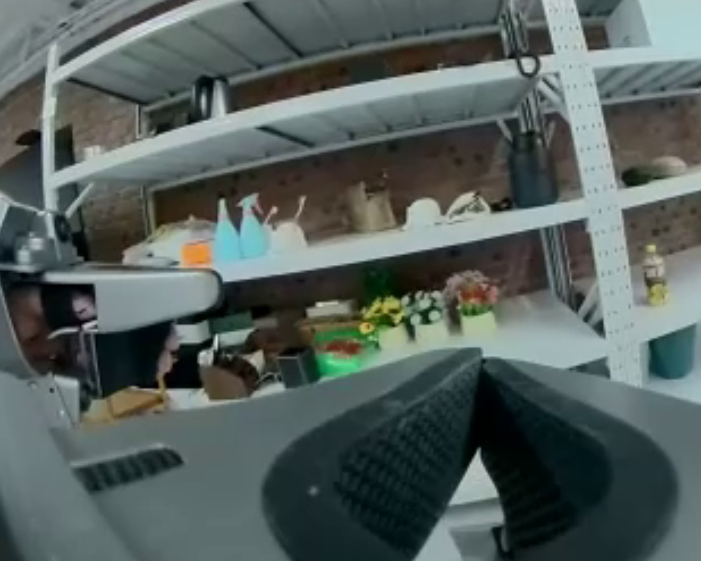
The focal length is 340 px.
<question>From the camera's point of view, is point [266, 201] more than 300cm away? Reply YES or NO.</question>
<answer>NO</answer>
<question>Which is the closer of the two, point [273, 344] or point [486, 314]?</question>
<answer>point [486, 314]</answer>
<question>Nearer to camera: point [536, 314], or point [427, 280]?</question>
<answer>point [536, 314]</answer>
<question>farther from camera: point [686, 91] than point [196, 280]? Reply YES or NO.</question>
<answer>YES</answer>
